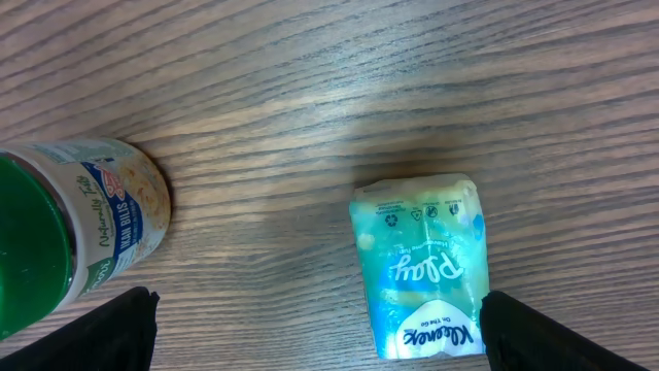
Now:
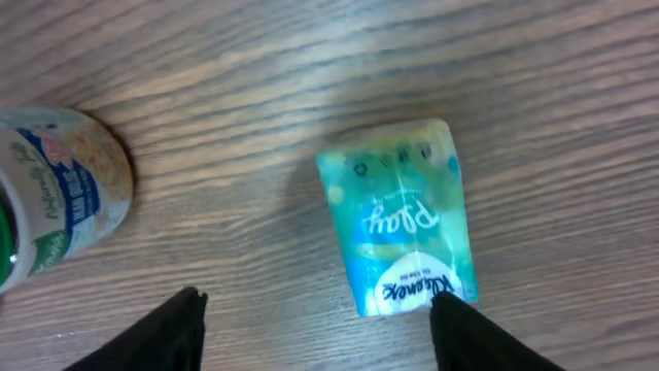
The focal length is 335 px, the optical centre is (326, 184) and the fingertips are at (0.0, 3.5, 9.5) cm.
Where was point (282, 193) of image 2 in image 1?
[310, 232]
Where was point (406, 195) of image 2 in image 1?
[432, 246]
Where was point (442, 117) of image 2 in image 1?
[467, 173]
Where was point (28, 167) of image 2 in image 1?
[90, 199]
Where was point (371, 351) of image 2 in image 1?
out of view
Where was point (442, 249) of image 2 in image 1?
[463, 300]
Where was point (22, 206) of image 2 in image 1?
[82, 234]
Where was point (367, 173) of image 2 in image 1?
[397, 224]
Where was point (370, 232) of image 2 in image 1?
[395, 278]
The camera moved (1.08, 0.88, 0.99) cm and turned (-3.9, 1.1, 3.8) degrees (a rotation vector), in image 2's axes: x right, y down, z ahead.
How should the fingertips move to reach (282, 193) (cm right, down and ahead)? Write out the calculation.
Same point in image 1: (310, 232)
Lens distortion: small
Without the rotation = (310, 232) rotated by (3.9, -1.1, -3.8) degrees = (306, 210)
Shift in x = 306 - 282 = 24 px
Pixels from centre = 306 - 326 = -20 px
Depth = (focal length × move right - pixels from centre × move ahead) / shift = (335 × 1.08 - (-20) × 0.99) / 24 = (361.8 - (-19.8)) / 24 = 381.6 / 24 = 15.9 cm
Right of the camera = (x - centre x) × depth / focal length = (282 - 326) × 15.9 / 335 = -2.1 cm
Down from the camera = (y - centre y) × depth / focal length = (193 - 184) × 15.9 / 335 = 0.4 cm
From the fingertips = (right, down, depth) - fingertips = (-2.1, 0.4, 15.9) - (0.0, 3.5, 9.5) = (-2.1, -3.1, 6.4) cm
Between the fingers? no
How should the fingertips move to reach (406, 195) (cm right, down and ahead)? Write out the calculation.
Same point in image 1: (432, 246)
Lens distortion: small
Without the rotation = (432, 246) rotated by (3.9, -1.1, -3.8) degrees = (427, 216)
Shift in x = 427 - 406 = 21 px
Pixels from centre = 427 - 326 = 101 px
Depth = (focal length × move right - pixels from centre × move ahead) / shift = (335 × 1.08 - 101 × 0.99) / 21 = (361.8 - 99.99) / 21 = 261.81 / 21 = 12.5 cm
Right of the camera = (x - centre x) × depth / focal length = (406 - 326) × 12.5 / 335 = 3.0 cm
Down from the camera = (y - centre y) × depth / focal length = (195 - 184) × 12.5 / 335 = 0.4 cm
From the fingertips = (right, down, depth) - fingertips = (3.0, 0.4, 12.5) - (0.0, 3.5, 9.5) = (3.0, -3.1, 3.0) cm
Between the fingers? no
